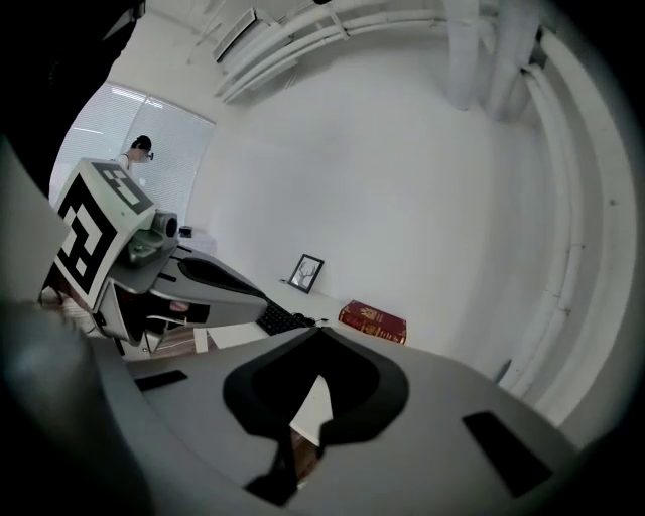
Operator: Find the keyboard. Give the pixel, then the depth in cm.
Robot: column 280, row 321, 44.8 centimeters
